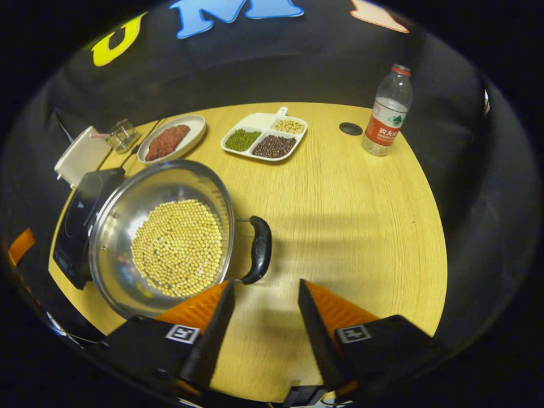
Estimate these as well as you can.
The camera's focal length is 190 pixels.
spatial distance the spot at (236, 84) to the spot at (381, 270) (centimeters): 61.6
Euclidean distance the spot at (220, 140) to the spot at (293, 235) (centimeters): 30.6
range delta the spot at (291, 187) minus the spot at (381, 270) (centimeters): 9.4
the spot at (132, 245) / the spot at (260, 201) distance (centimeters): 25.8
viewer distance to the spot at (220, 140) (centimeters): 39.5
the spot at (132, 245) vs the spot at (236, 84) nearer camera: spot at (132, 245)
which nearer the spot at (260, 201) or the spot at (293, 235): spot at (293, 235)
